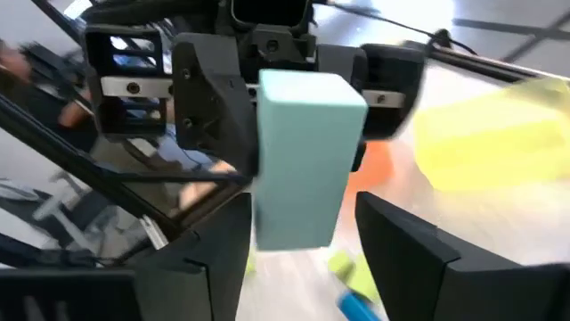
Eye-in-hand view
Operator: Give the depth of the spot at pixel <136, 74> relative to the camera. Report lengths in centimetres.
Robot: 15.1 cm
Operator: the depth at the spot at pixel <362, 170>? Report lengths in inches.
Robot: 18.9 in
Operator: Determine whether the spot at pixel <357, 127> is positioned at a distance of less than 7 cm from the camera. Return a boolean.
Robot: False
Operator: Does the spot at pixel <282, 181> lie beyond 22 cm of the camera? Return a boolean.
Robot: False
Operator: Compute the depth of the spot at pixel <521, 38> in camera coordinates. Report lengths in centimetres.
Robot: 171.3 cm
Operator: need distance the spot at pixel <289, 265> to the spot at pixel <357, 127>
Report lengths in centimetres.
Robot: 44.4 cm
